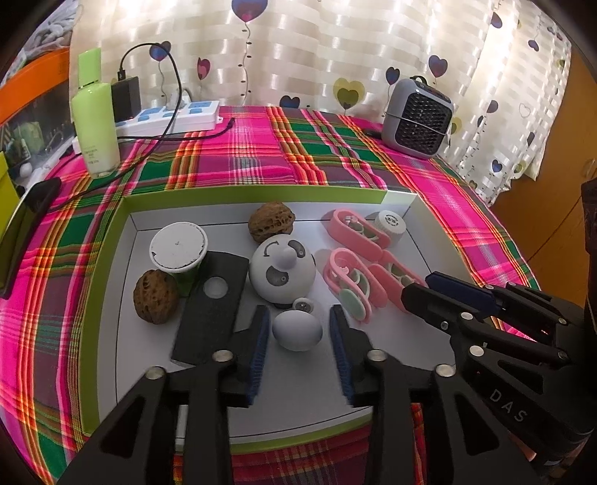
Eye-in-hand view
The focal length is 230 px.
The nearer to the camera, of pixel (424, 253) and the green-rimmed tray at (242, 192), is the green-rimmed tray at (242, 192).
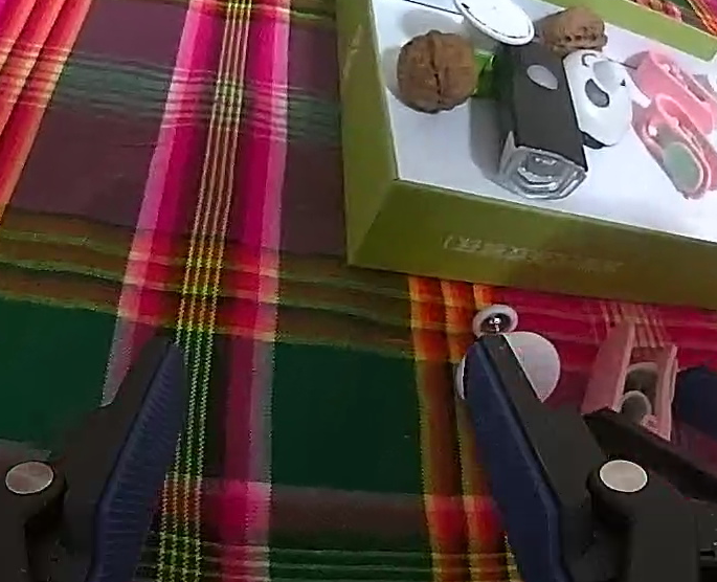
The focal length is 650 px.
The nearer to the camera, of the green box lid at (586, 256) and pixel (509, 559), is pixel (509, 559).
